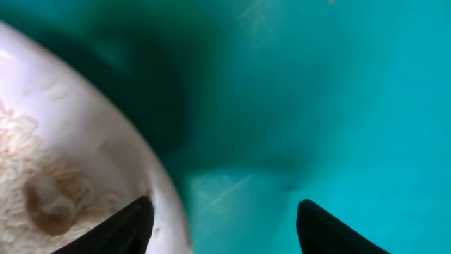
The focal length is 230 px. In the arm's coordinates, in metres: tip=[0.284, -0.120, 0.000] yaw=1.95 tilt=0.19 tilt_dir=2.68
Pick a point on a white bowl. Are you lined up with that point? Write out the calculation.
White bowl: pixel (83, 129)
Going straight down, the gripper lands at: (221, 197)
Error right in the image ≈ -0.050 m
Error up in the image ≈ 0.036 m
Image right, in the arm's axes = (cos(yaw), sin(yaw)) = (cos(1.95), sin(1.95)) = (-0.370, 0.929)
Image up, in the arm's axes = (-sin(yaw), cos(yaw)) = (-0.929, -0.370)
Move = error right × image right + error up × image up = -0.050 × (-0.370, 0.929) + 0.036 × (-0.929, -0.370) = (-0.015, -0.060) m
New position = tip + move = (0.284, -0.120) + (-0.015, -0.060) = (0.269, -0.180) m
Distance to move = √((-0.015)² + (-0.060)²) = 0.062 m
Lined up (within 0.02 m)? 0.062 ≥ 0.02, so no
